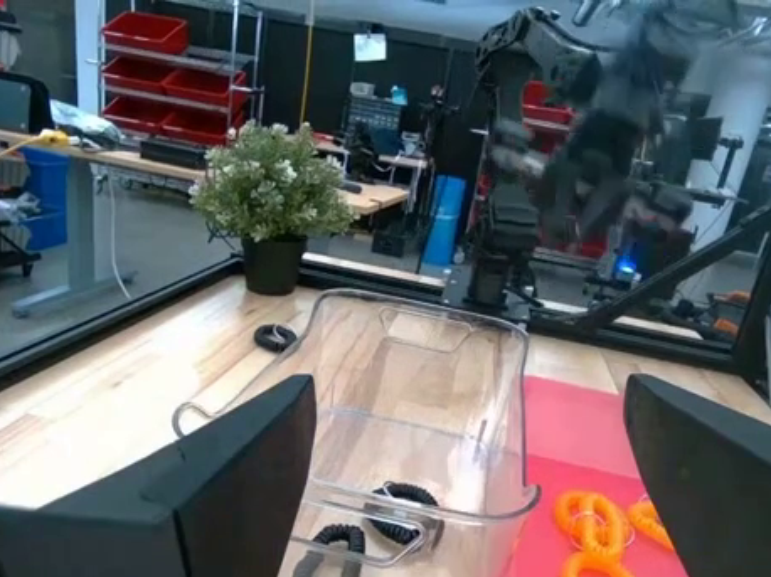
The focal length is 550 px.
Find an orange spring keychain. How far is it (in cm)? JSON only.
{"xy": [640, 522], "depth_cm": 39.8}
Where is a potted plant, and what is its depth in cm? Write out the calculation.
Location: (270, 202)
Edges: (231, 131), (306, 246)
Size in pixels = √((306 - 231)² + (246 - 131)²) = 137 px
Real size ≈ 17.5 cm
Distance = focal length · real size / size in pixels = 550 · 17.5 / 137 = 70.3 cm
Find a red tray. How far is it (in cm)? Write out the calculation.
Location: (138, 31)
Edges: (107, 25), (187, 38)
Size in pixels = √((187 - 107)² + (38 - 25)²) = 81 px
Real size ≈ 57.8 cm
Distance = focal length · real size / size in pixels = 550 · 57.8 / 81 = 392.5 cm
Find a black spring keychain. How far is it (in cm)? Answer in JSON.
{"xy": [310, 562], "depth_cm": 31.9}
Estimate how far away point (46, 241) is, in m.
3.249
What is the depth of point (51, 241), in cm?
327.7
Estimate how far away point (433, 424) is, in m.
0.499
